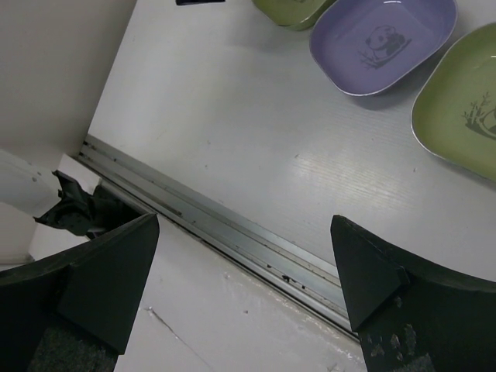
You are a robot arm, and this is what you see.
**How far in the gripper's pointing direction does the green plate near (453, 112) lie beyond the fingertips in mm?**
184

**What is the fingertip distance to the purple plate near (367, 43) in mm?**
343

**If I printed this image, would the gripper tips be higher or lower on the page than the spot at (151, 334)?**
Higher

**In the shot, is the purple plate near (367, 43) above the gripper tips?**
Yep

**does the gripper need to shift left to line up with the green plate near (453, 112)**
Nope

